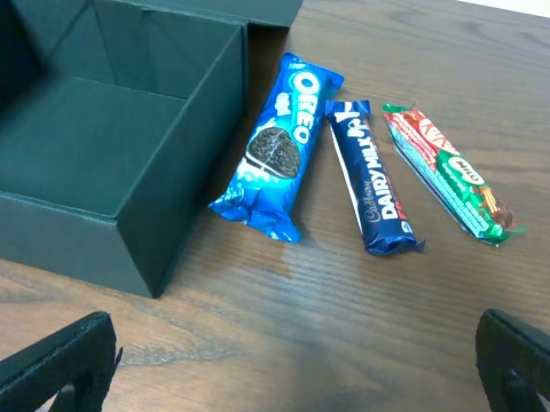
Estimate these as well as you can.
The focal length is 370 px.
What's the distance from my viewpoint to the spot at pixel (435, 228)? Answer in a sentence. The estimated depth of the spot at pixel (435, 228) from the camera is 10.2 in.
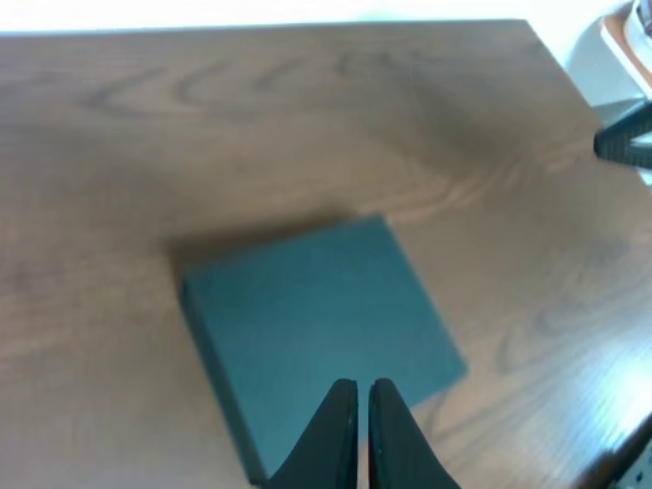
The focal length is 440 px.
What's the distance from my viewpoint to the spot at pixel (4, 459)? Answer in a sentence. The estimated depth of the spot at pixel (4, 459) from the camera is 13.5 in.
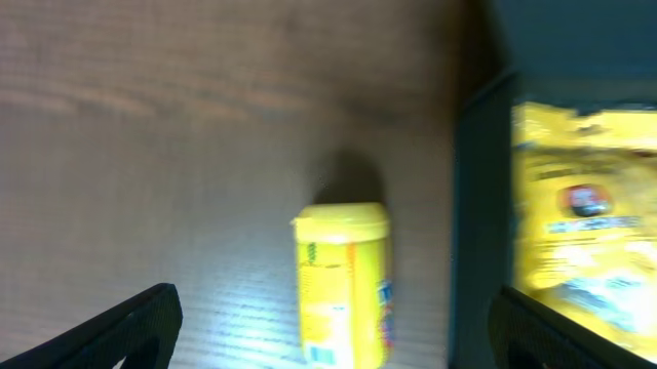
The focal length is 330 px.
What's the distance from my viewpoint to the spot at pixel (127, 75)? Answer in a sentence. The estimated depth of the spot at pixel (127, 75) from the camera is 9.7 in.
